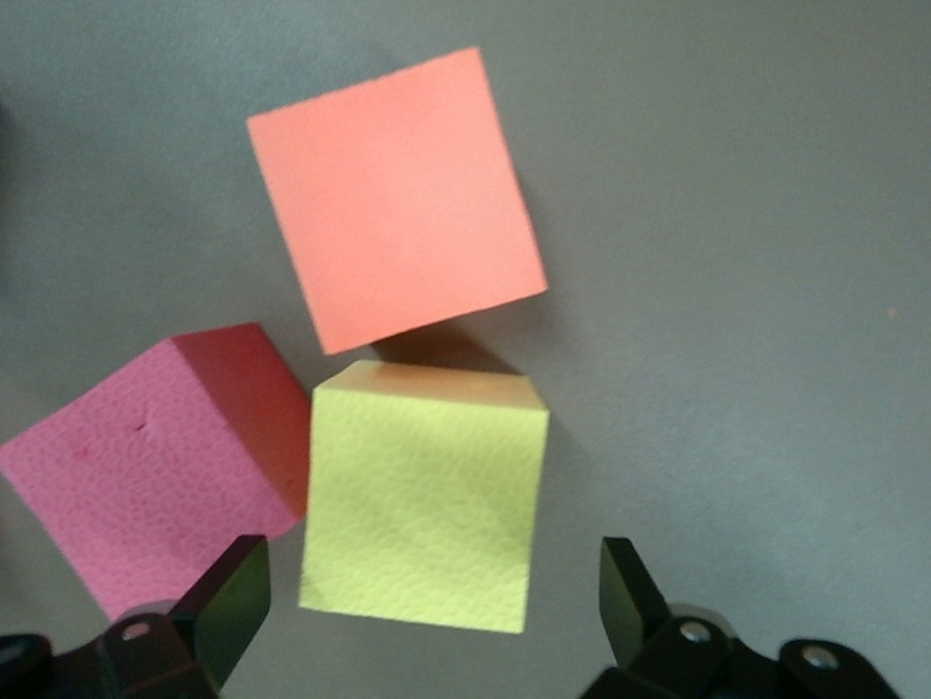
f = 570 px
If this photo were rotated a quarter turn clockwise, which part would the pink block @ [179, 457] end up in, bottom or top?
Top.
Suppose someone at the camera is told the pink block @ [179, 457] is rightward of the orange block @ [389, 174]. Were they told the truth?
No.
